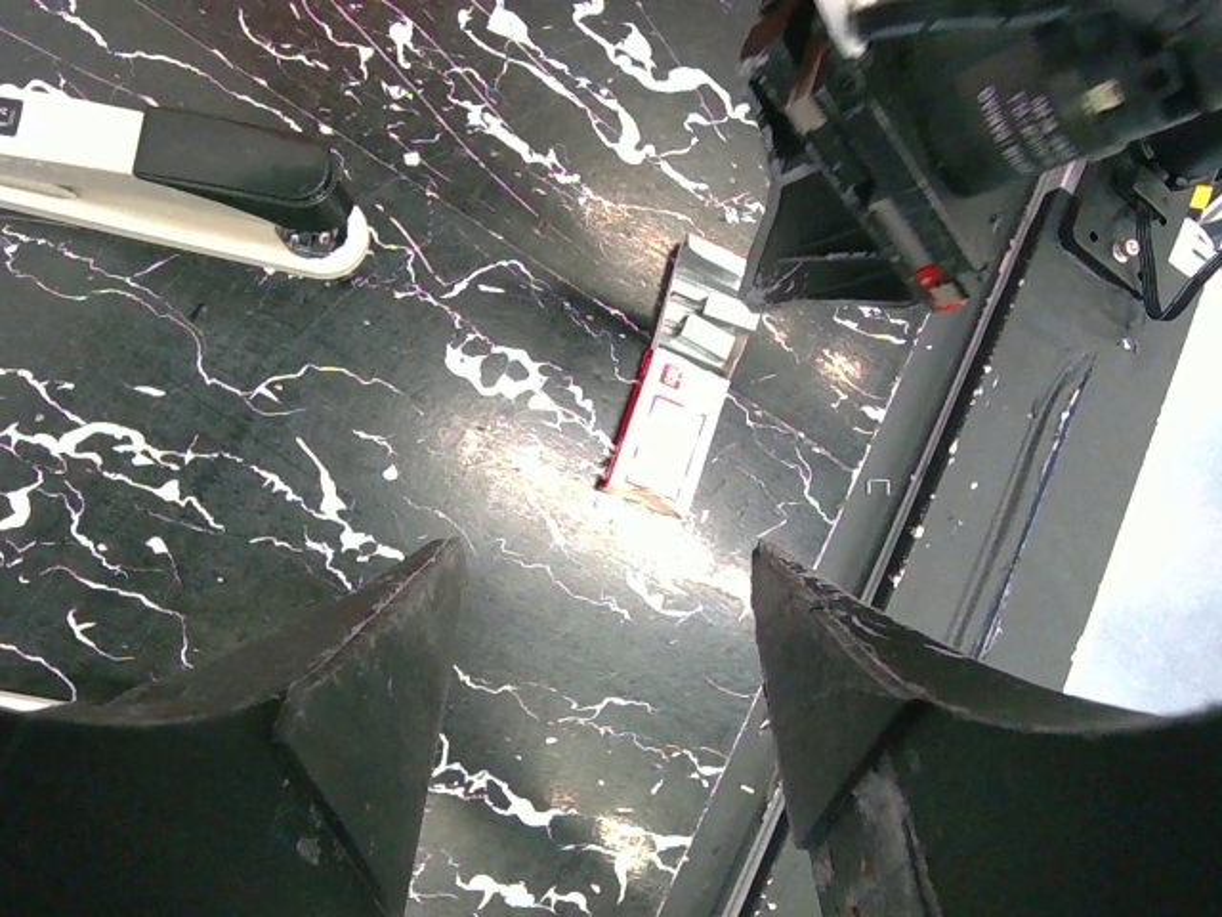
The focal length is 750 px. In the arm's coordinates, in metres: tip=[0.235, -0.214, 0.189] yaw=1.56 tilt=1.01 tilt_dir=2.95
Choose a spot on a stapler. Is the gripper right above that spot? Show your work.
Stapler: at (226, 190)
Going straight down, the gripper lands at: (490, 558)
Error right in the image ≈ -0.100 m
Error up in the image ≈ 0.120 m
Image right, in the arm's axes = (cos(yaw), sin(yaw)) = (cos(1.56), sin(1.56)) = (0.011, 1.000)
Image up, in the arm's axes = (-sin(yaw), cos(yaw)) = (-1.000, 0.011)
Move = error right × image right + error up × image up = -0.100 × (0.011, 1.000) + 0.120 × (-1.000, 0.011) = (-0.121, -0.099) m
Target = tip + move = (0.235, -0.214) + (-0.121, -0.099) = (0.114, -0.313) m
Length of the move = √((-0.121)² + (-0.099)²) = 0.156 m
Lined up (within 0.02 m)? 0.156 ≥ 0.02, so no
